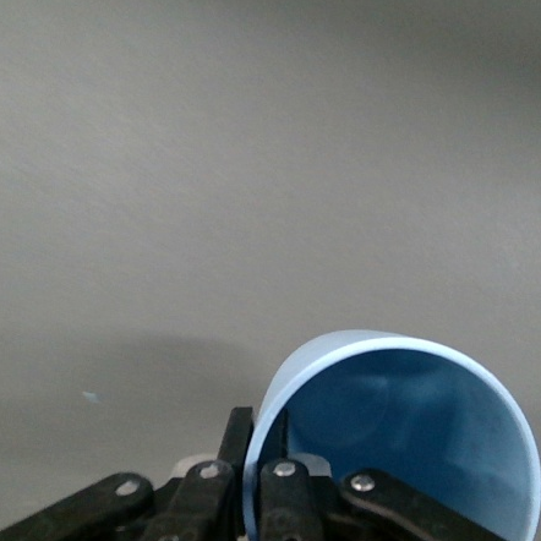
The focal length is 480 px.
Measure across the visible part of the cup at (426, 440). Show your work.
Real size: about 8.6 cm
Edge pixels: (250, 442), (534, 440)
Size in the image = sqrt((534 - 250)^2 + (442 - 440)^2) = 284 px
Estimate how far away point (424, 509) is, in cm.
10.2
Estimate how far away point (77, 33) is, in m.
0.306
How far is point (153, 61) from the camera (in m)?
0.311
